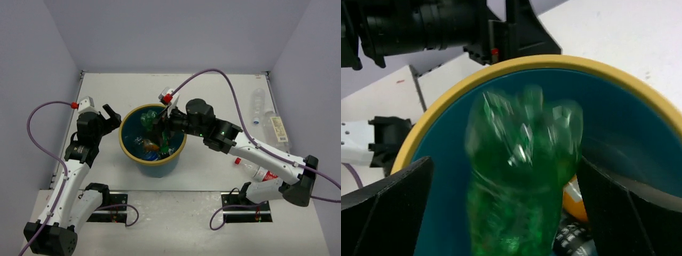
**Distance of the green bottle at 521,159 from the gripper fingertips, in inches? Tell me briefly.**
My estimate: 0.7 in.

